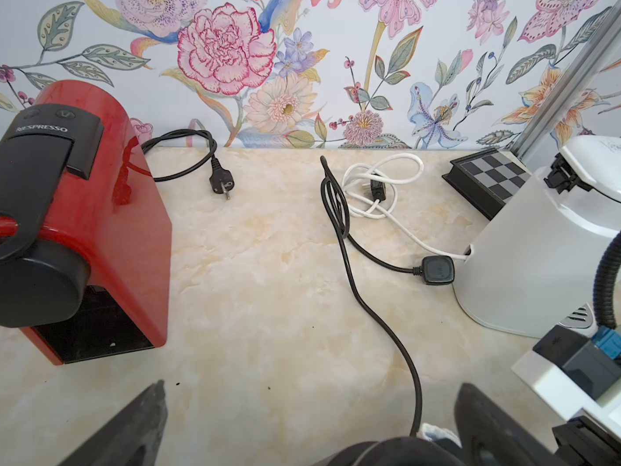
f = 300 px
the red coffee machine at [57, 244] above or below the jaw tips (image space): Above.
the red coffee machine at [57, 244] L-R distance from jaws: Left by 165 mm.
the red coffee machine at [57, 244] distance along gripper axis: 105 mm.
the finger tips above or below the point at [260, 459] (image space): Above.
